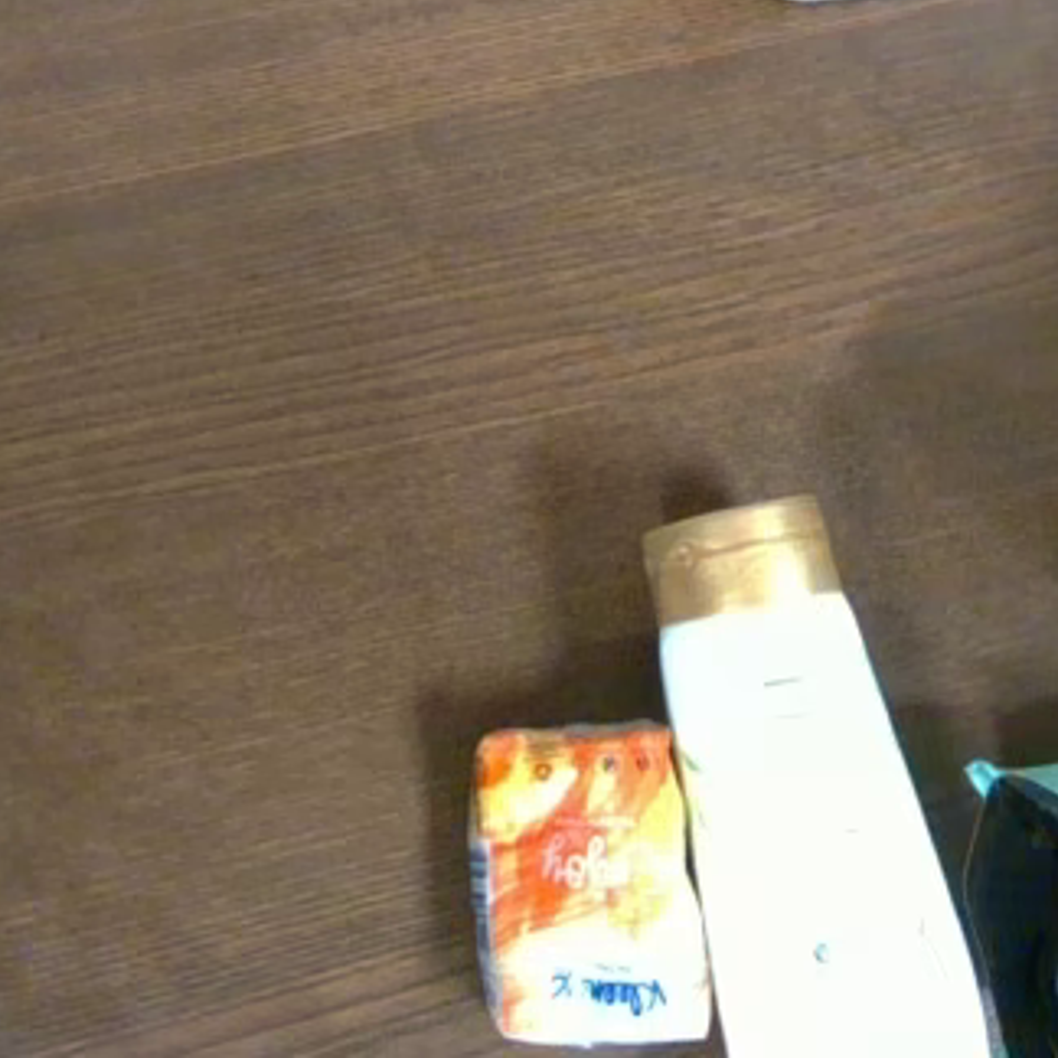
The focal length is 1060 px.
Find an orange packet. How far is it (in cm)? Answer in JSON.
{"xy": [586, 899], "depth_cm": 26.3}
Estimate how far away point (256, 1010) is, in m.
0.285
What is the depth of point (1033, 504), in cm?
31.2
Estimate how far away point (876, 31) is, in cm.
34.7
